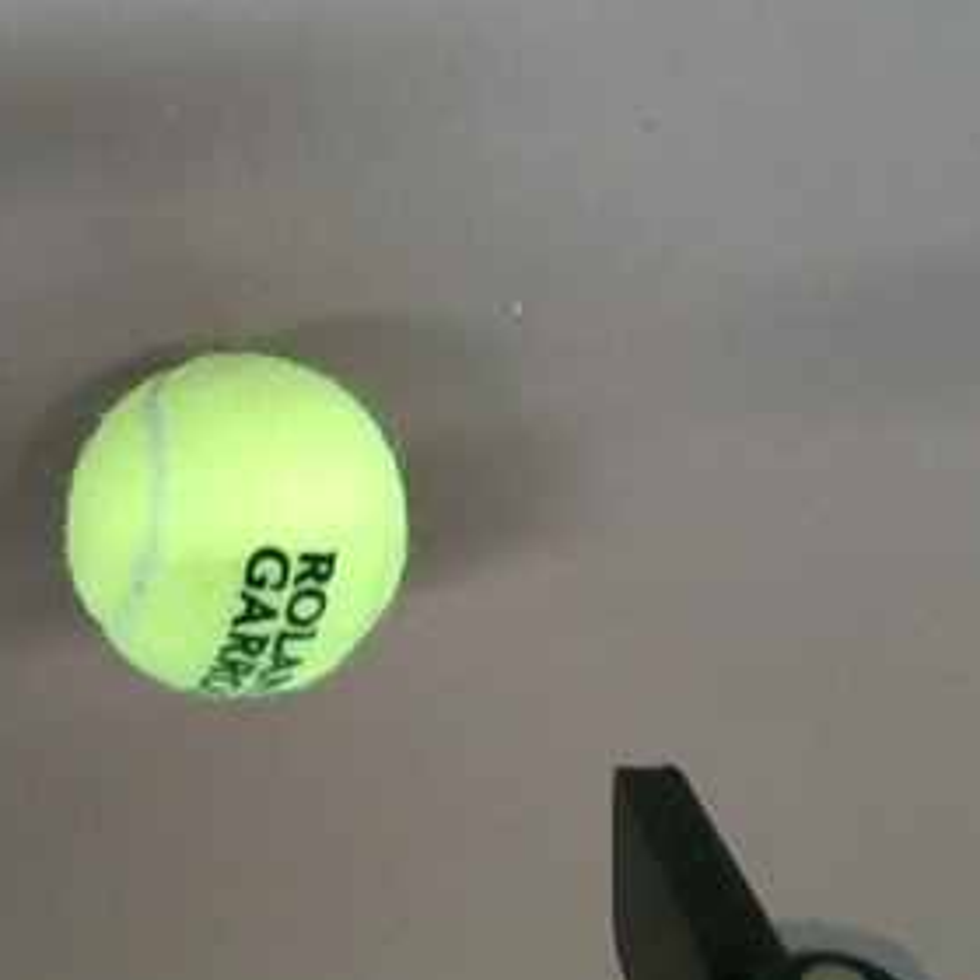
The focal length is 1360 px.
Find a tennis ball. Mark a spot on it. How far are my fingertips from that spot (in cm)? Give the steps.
Where the fingertips would meet: pixel (215, 799), depth ~ 16.4 cm
Tennis ball: pixel (239, 502), depth ~ 24.5 cm
Ahead = object depth - fingertip depth = 24.5 - 16.4 = 8.1 cm
Right of the fingertips ~ -0.1 cm
Down from the fingertips ~ -2.4 cm
Straight-line distance = sqrt(ahead**2 + right**2 + down**2) = sqrt(8.1**2 + (-0.1)**2 + (-2.4)**2) = 8.4 cm
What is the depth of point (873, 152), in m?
0.28
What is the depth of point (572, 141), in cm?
28.1
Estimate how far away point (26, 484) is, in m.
0.30
